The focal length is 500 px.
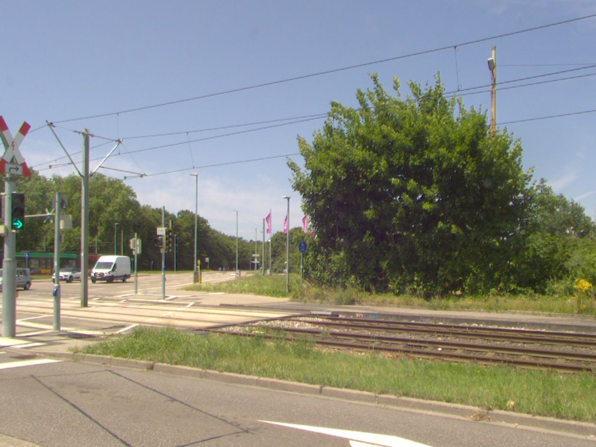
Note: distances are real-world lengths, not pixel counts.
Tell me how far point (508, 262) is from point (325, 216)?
9.31 meters

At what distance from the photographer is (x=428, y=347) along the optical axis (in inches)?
448

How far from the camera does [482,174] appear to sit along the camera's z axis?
21.0 m

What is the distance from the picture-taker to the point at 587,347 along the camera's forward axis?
1138 cm

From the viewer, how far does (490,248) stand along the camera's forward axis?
22.1 metres

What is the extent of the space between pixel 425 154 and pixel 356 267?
6.57 metres

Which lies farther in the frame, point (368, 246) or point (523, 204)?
point (368, 246)

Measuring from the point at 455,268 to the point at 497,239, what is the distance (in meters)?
2.28

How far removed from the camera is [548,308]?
1935 centimetres

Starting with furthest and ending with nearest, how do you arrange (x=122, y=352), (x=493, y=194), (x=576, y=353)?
(x=493, y=194), (x=576, y=353), (x=122, y=352)

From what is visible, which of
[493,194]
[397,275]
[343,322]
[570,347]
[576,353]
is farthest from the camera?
[397,275]

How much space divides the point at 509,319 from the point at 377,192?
944cm

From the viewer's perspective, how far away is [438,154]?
2126cm

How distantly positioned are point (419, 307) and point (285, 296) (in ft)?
27.0

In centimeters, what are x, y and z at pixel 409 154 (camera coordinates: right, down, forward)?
(520, -308, 2358)

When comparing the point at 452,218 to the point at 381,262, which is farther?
the point at 381,262

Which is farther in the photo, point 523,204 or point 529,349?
point 523,204

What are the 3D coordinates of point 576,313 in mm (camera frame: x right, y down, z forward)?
(10575, 3271, 18776)

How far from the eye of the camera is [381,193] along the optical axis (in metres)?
27.3

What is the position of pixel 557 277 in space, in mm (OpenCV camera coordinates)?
(11262, 2231, 21561)

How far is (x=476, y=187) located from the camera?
2215 centimetres

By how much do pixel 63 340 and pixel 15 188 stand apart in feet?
257

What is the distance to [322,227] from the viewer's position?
2728 centimetres
